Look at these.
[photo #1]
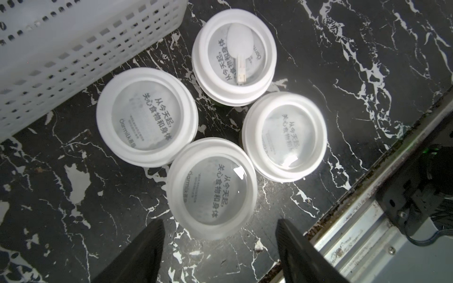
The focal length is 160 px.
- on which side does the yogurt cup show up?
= left
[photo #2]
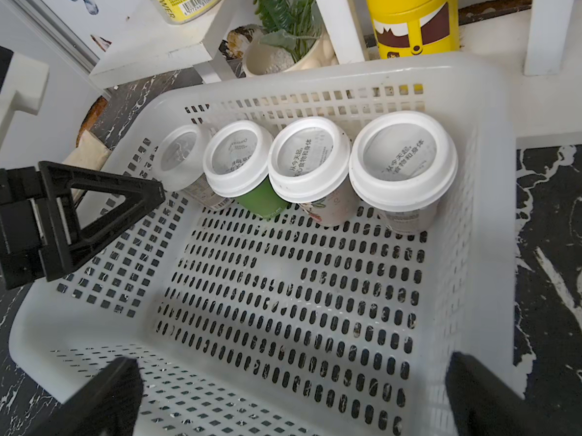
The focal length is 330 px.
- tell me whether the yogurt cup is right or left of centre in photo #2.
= right
